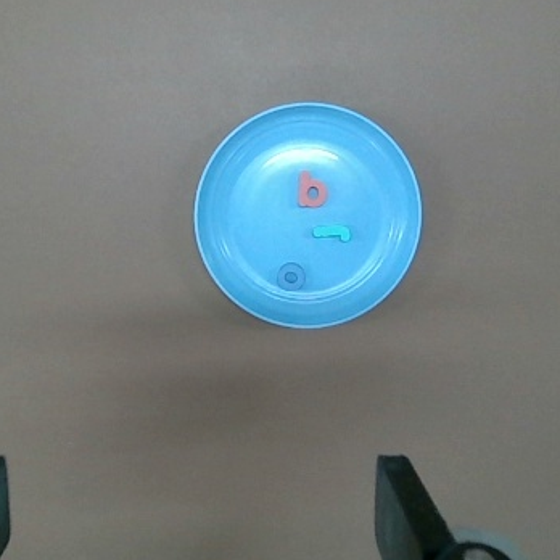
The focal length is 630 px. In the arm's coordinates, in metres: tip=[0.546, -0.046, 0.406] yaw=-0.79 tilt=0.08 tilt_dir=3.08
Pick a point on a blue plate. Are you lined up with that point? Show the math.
Blue plate: pixel (245, 245)
Spot straight below the gripper: (248, 240)
Offset right in the picture: about -0.003 m
Offset up in the picture: about -0.004 m
Picture right, in the arm's axes = (cos(yaw), sin(yaw)) = (cos(-0.79), sin(-0.79)) = (0.704, -0.710)
Picture up, in the arm's axes = (-sin(yaw), cos(yaw)) = (0.710, 0.704)
Move = offset right * picture right + offset up * picture up = -0.003 * (0.704, -0.710) + (-0.004) * (0.710, 0.704) = (-0.005, -0.001) m
Target = tip + move = (0.546, -0.046) + (-0.005, -0.001) = (0.541, -0.047) m
Length of the move = sqrt((-0.005)^2 + (-0.001)^2) = 0.005 m
Lined up (within 0.02 m)? 0.005 < 0.02, so yes
